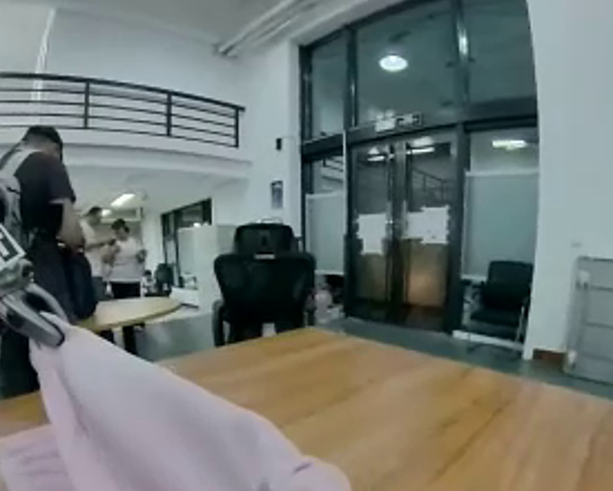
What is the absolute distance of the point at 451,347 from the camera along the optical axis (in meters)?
3.461

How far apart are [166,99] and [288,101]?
193.1 cm

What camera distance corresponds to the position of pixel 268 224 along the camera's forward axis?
67.57 inches

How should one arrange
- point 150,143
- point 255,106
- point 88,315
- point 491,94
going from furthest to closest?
point 255,106, point 150,143, point 491,94, point 88,315

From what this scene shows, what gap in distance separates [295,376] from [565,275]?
3252 mm

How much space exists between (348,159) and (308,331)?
421.1 centimetres

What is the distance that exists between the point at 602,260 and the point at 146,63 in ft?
21.417

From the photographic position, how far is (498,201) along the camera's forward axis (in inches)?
142.65

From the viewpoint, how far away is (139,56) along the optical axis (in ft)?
16.744

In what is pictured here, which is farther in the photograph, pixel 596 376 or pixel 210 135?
pixel 210 135

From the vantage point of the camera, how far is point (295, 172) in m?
5.567

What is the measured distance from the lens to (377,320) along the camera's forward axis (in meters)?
4.641

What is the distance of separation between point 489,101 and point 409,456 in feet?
13.913

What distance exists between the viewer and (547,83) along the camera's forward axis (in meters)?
2.936

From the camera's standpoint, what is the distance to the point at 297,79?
5.615 meters

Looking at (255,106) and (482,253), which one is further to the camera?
(255,106)

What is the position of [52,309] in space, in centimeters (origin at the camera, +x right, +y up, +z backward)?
(-39.8, -7.5, -45.4)

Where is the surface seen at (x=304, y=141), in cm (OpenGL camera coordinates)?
(-3.9, 168.1, -560.7)

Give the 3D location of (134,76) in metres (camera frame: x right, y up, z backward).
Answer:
(-2.616, 2.750, -5.037)

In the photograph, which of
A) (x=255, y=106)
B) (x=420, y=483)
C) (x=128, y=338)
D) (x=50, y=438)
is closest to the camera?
(x=420, y=483)

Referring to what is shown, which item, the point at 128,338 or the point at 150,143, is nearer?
the point at 128,338

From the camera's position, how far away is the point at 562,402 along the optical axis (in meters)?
0.495

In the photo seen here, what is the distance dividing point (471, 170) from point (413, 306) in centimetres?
183.9
